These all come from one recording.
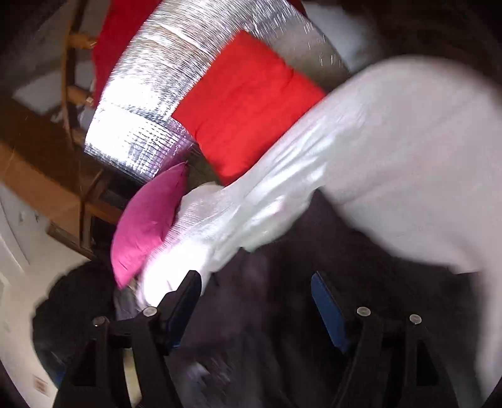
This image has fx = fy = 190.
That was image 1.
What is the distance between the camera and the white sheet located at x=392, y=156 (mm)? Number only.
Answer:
167
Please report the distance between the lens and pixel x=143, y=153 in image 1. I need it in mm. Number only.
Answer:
747
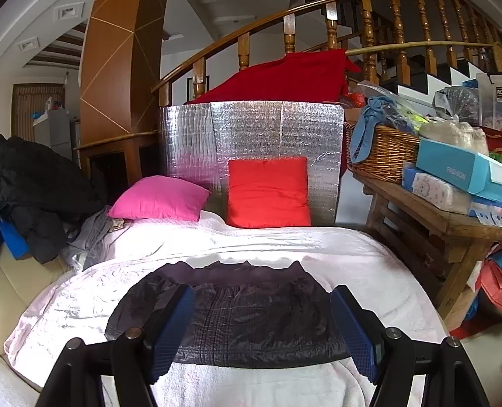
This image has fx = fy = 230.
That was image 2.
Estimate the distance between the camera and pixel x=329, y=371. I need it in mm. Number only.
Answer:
332
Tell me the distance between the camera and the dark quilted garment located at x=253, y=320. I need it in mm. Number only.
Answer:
418
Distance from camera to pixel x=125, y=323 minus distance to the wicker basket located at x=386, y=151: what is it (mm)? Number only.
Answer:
-358
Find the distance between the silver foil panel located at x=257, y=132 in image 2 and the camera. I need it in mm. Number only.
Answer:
1187
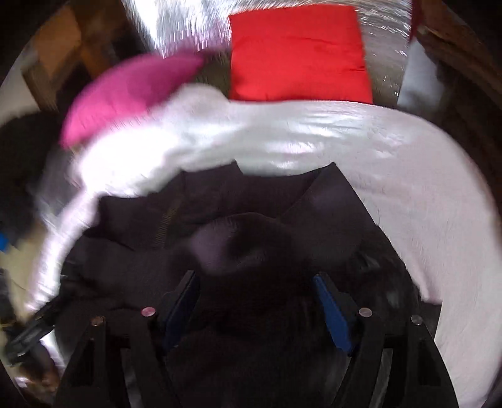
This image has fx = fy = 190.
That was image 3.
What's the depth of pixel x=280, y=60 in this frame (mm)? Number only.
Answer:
370
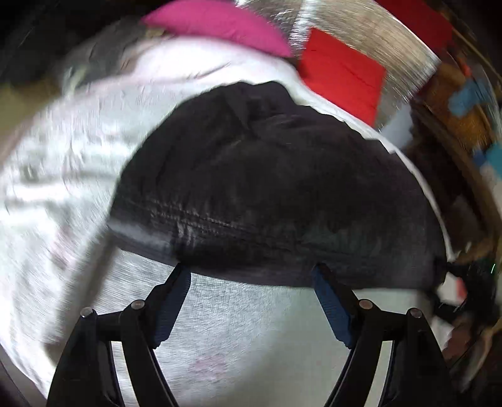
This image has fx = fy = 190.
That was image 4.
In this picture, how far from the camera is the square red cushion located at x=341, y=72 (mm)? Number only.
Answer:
561
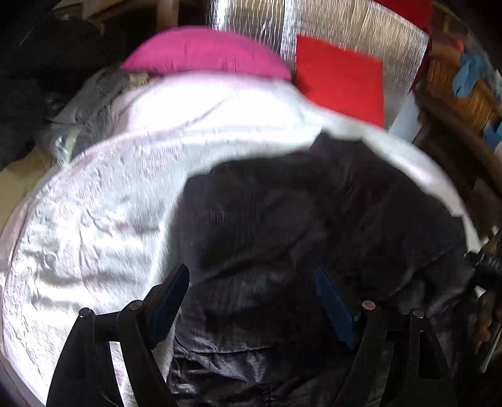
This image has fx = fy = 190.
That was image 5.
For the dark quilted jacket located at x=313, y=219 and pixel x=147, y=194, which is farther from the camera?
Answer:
pixel x=147, y=194
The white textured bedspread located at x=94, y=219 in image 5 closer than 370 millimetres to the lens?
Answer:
Yes.
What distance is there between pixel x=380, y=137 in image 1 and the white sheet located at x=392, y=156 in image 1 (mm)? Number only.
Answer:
37
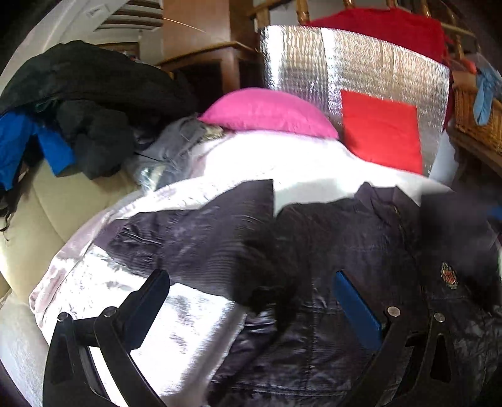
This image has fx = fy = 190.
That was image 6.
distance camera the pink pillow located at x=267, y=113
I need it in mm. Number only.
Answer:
511
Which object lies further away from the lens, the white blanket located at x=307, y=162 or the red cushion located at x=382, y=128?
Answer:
red cushion
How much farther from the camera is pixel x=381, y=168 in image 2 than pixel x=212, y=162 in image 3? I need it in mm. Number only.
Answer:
498
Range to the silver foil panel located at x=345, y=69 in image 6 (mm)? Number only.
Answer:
656
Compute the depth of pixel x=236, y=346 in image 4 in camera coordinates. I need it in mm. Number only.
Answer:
127
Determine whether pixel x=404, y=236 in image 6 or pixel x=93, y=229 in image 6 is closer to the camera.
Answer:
pixel x=404, y=236 in image 6
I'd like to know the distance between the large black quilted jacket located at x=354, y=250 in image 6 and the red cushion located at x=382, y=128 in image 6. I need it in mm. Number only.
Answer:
743
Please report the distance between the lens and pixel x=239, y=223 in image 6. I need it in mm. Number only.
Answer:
208
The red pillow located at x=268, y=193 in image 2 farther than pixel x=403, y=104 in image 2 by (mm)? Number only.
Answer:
438
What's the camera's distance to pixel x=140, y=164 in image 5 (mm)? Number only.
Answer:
285
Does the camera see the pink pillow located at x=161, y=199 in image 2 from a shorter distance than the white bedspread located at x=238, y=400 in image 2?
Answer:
No.
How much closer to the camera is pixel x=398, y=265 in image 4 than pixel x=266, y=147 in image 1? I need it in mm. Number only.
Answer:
313
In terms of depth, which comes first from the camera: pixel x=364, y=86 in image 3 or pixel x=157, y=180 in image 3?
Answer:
pixel x=157, y=180 in image 3
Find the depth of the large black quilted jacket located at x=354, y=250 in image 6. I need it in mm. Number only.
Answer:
221
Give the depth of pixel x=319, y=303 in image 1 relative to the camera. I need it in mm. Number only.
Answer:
95
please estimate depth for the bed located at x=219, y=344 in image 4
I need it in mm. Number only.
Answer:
125
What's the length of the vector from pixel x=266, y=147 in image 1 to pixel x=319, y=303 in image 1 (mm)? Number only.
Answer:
448
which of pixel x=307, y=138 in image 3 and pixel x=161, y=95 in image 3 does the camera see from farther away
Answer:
pixel x=161, y=95 in image 3
